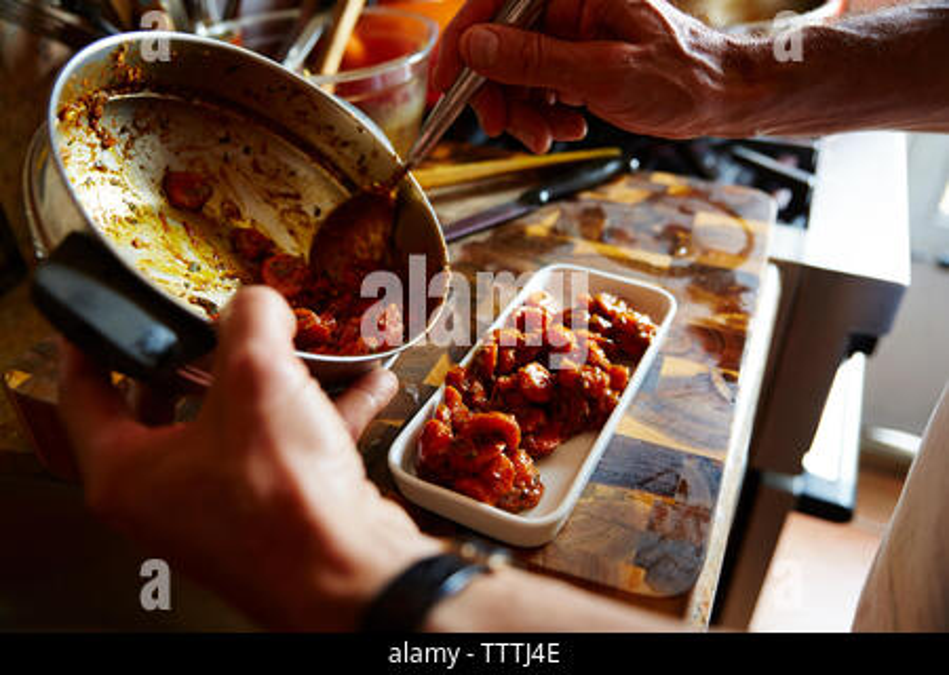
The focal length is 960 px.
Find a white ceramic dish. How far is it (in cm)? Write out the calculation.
Location: (564, 456)
Edges: (462, 524), (646, 283)
Size in the image = sqrt((646 - 462)**2 + (524 - 283)**2) = 303 px
Physical size ~ 15.0 cm
Distance = focal length * physical size / size in the image = 960 * 15.0 / 303 = 47.5 cm
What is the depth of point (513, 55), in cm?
51.7
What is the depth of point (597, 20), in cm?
54.4
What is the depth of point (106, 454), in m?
0.354
